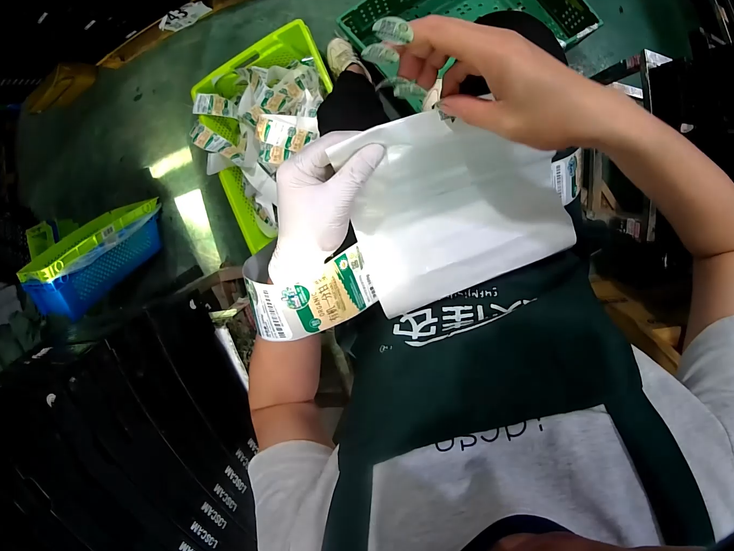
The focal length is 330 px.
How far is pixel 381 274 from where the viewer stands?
31.1 cm

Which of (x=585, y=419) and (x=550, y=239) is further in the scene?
(x=550, y=239)

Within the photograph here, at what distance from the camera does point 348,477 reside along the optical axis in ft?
0.731

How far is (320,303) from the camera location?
0.292 meters

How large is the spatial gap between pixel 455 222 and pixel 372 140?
115 millimetres

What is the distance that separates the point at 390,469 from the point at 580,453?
0.425ft

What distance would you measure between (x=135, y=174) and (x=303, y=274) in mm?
1331

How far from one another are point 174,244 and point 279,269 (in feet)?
3.769

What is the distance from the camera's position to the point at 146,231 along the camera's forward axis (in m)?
1.056

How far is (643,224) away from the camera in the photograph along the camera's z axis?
1.645ft

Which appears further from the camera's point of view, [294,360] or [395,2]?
[395,2]

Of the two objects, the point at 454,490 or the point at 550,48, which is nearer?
the point at 454,490

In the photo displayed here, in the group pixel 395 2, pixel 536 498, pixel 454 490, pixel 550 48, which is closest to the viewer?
pixel 536 498

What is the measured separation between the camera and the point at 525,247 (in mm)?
294

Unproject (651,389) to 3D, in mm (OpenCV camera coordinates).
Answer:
(195, 83, 156)

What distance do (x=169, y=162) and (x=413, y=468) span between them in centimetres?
130.0

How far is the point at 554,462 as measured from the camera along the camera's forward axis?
0.162m

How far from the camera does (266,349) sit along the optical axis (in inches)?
12.72

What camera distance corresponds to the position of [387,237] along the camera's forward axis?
30.1 centimetres

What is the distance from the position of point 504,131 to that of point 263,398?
342 millimetres

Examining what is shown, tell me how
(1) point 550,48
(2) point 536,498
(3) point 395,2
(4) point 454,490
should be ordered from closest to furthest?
(2) point 536,498, (4) point 454,490, (1) point 550,48, (3) point 395,2

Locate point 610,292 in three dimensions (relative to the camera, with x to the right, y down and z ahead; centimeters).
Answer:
(70.3, 5.7, 77.5)

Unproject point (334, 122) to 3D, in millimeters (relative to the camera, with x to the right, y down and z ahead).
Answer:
(-59, -263, 532)
